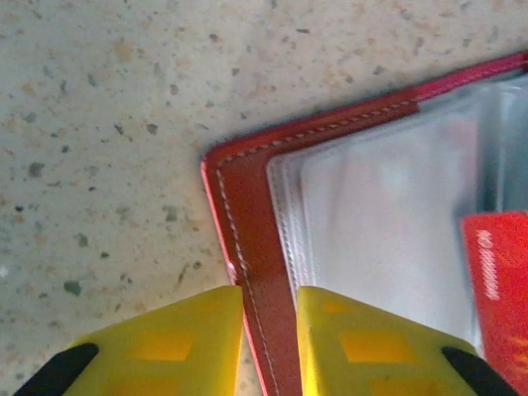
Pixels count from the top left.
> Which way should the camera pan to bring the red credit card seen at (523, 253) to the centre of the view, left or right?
right
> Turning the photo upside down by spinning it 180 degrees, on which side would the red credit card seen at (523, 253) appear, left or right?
left
